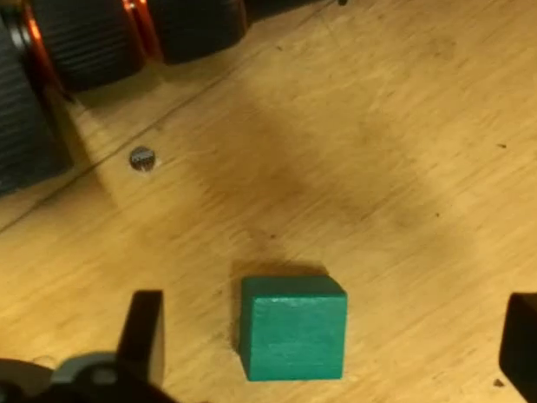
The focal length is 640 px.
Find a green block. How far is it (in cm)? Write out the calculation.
Location: (296, 330)
Endpoints: (292, 275), (292, 380)
Size in the image = 380 − 275 = 105 px
Physical size ≈ 3.7 cm
Distance = focal length × physical size ÷ size in the image = 640 × 3.7 ÷ 105 = 22.6 cm
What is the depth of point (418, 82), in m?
0.23
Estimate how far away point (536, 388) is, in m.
0.14
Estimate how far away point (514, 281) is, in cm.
24.8
